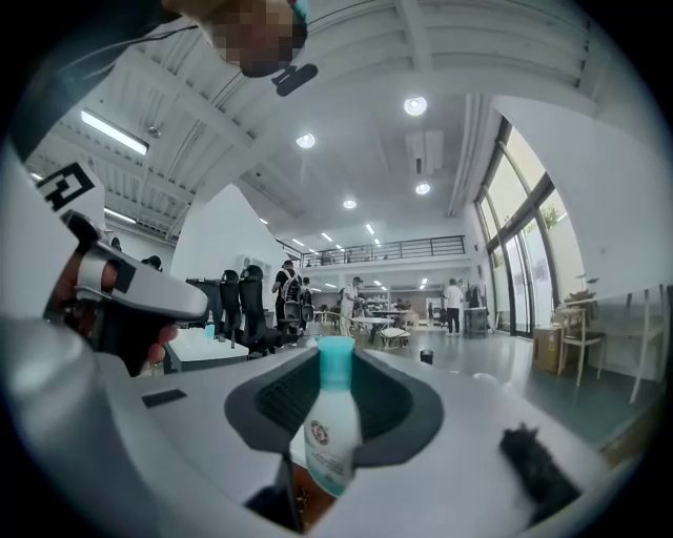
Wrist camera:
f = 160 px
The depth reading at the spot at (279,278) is 9.0 ft.
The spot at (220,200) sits 9.2 ft from the camera.
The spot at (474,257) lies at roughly 14.7 ft from the camera.
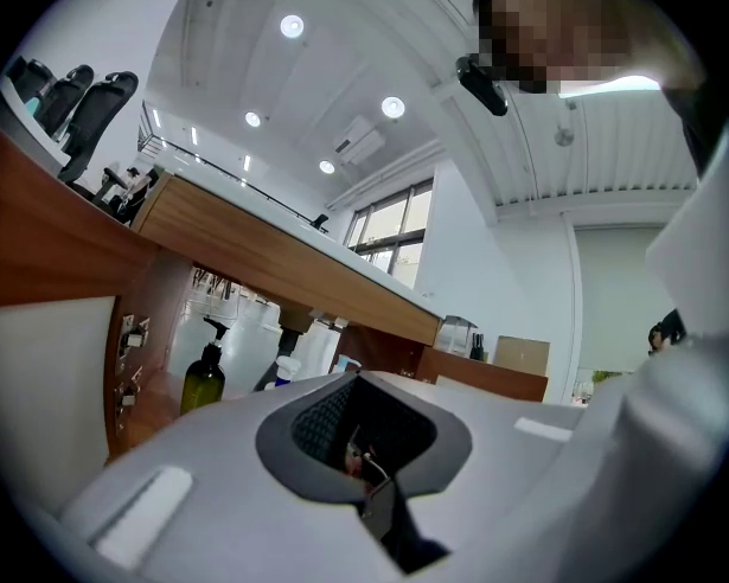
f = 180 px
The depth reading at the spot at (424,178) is 13.9 ft.
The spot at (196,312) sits 3.8 ft from the camera.
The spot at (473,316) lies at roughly 7.3 ft from the camera.
